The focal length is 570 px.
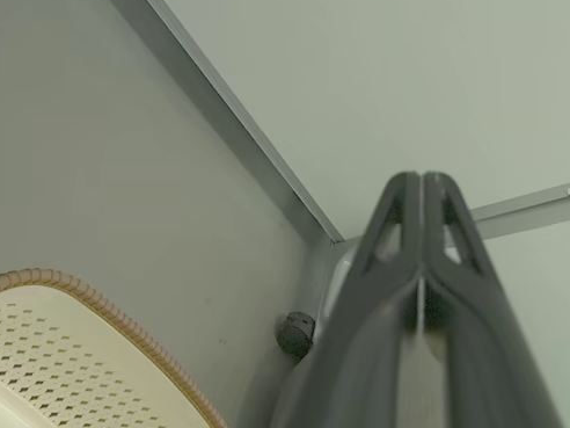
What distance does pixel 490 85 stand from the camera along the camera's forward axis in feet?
2.238

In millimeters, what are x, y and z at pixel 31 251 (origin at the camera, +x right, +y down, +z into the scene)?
(-227, 32, 577)

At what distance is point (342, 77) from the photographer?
2.373 feet

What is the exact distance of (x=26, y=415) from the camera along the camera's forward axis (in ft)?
1.713

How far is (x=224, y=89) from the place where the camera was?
777mm

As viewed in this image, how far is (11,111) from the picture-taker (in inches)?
23.24

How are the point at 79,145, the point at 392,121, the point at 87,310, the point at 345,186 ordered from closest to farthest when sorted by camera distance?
the point at 87,310 → the point at 79,145 → the point at 392,121 → the point at 345,186

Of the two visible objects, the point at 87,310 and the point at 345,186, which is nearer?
the point at 87,310

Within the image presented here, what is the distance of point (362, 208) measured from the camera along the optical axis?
35.03 inches

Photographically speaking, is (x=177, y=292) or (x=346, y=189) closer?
(x=177, y=292)

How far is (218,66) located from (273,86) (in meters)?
0.074

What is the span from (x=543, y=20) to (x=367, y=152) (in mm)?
302

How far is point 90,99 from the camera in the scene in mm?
676

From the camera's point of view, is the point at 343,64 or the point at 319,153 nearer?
the point at 343,64

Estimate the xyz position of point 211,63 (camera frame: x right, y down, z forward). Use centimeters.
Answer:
(-9.3, -19.4, 75.2)

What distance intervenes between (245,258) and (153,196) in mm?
176

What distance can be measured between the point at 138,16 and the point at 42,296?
1.540ft

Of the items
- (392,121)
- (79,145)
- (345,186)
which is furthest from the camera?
(345,186)

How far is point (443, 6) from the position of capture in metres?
0.624

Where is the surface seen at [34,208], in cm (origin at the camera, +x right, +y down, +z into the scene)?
(-23.2, -0.7, 59.1)

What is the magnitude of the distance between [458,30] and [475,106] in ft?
0.370

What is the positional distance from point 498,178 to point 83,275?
541 millimetres

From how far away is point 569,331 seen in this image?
995 millimetres
